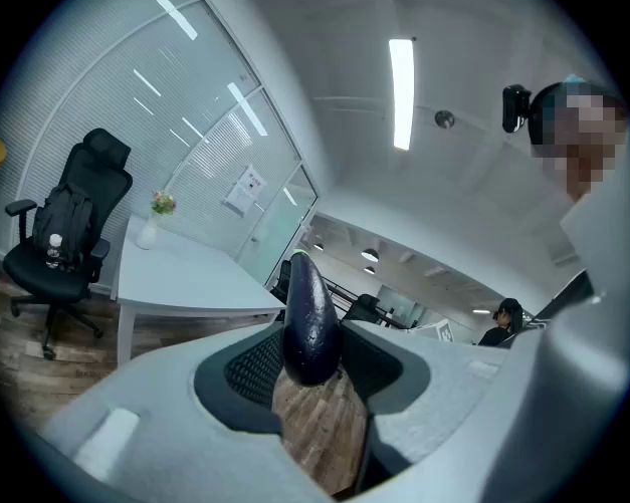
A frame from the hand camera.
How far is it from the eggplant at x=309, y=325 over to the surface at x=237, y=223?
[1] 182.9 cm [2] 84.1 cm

[1] 182.9 cm

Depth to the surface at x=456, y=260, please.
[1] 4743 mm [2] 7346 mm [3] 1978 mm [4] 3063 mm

[3] 1978 mm

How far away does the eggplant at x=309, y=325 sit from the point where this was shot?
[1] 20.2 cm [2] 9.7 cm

[2] 9.7 cm

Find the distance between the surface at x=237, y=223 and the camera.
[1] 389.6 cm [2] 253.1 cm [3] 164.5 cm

[3] 164.5 cm

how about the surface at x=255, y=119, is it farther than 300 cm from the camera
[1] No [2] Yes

[1] No

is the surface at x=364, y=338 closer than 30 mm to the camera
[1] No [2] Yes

[1] No

